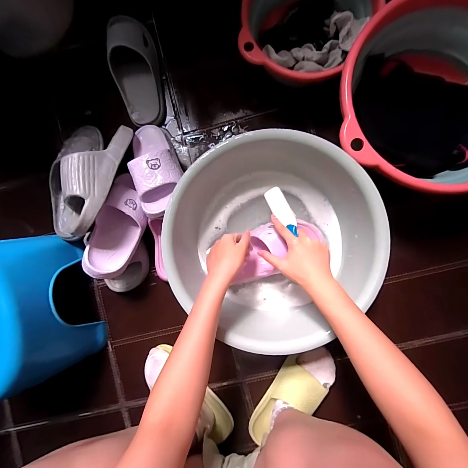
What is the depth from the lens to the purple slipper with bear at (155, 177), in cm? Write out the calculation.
Opposite edges: (136, 131), (164, 211)
True size across the view ≈ 18.4 cm
Size in the image = sqrt((164 - 136)^2 + (211 - 131)^2) = 85 px
Focal length ≈ 230 px
Depth = focal length * true size / size in the image = 230 * 18.4 / 85 = 49.8 cm
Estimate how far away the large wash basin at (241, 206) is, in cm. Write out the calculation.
Opposite edges: (161, 242), (390, 242)
True size across the view ≈ 46.1 cm
Size in the image = 390 - 161 = 229 px
Depth = focal length * true size / size in the image = 230 * 46.1 / 229 = 46.3 cm
